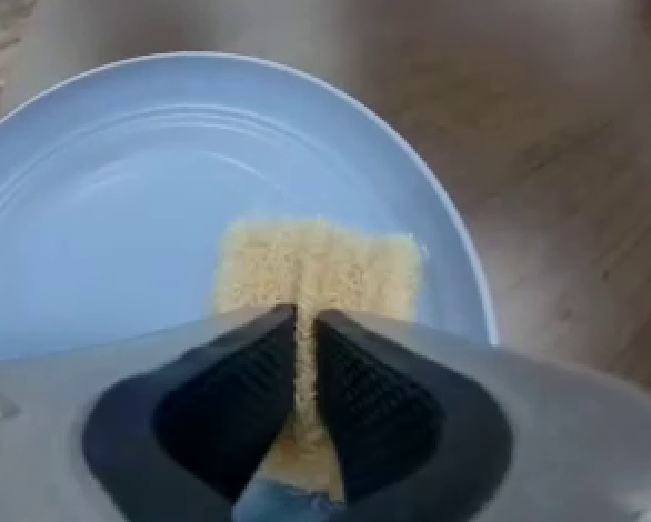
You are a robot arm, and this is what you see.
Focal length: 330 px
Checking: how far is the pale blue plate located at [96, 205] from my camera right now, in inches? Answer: ~5.7 in
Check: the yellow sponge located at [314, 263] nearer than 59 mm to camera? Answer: no
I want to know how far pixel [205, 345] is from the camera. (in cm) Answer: ~8.6 cm
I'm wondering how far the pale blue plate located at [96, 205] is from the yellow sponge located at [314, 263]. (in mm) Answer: ~113 mm
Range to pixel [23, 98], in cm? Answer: ~17.2 cm
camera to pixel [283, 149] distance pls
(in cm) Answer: ~14.6 cm
